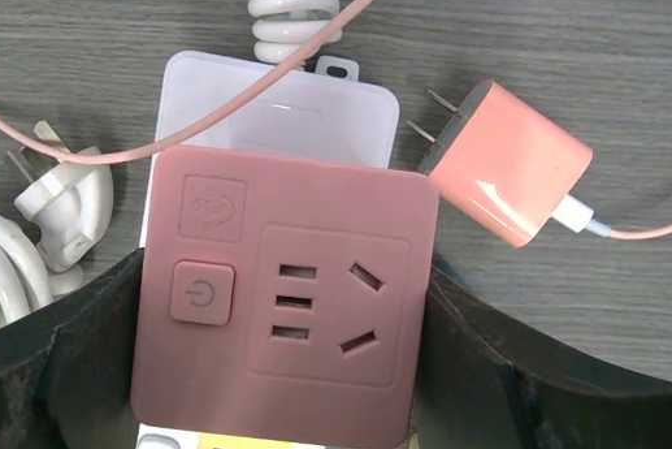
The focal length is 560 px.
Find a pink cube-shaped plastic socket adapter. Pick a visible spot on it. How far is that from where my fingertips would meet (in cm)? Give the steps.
Where the fingertips would meet: pixel (280, 266), depth ≈ 14.9 cm
Pink cube-shaped plastic socket adapter: pixel (290, 240), depth ≈ 11.3 cm
Forward = object depth − fingertip depth = 11.3 − 14.9 = -3.6 cm
Right of the fingertips ≈ 0.3 cm
Down from the fingertips ≈ -0.9 cm
Distance = √(forward² + right² + down²) = √((-3.6)² + 0.3² + (-0.9)²) = 3.7 cm
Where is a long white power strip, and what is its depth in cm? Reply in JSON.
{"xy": [324, 116], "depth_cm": 18.3}
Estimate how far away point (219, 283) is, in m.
0.113
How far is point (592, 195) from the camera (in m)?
0.214
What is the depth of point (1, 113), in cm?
21.8
